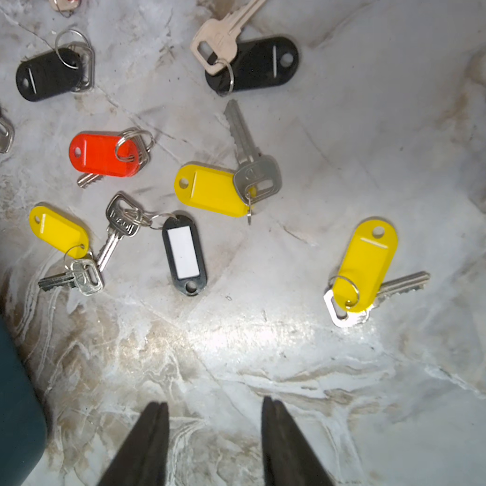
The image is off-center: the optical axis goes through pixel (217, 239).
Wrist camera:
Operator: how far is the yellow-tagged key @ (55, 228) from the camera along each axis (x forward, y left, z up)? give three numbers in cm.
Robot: (21.2, 10.8, 0.6)
